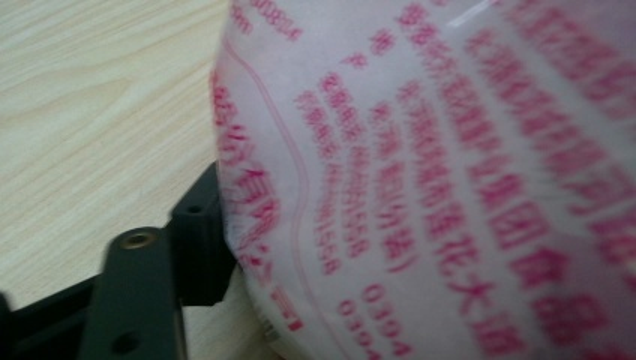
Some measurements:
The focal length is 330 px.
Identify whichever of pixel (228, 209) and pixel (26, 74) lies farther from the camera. Pixel (26, 74).
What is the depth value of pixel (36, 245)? 10.3 cm.
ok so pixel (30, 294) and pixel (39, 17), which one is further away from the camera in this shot Pixel (39, 17).
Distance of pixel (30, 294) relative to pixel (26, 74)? 9.6 cm.
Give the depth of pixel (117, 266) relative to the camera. 6.6 cm.
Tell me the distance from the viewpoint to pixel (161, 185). 11.3 cm.
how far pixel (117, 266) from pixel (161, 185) 5.1 cm.
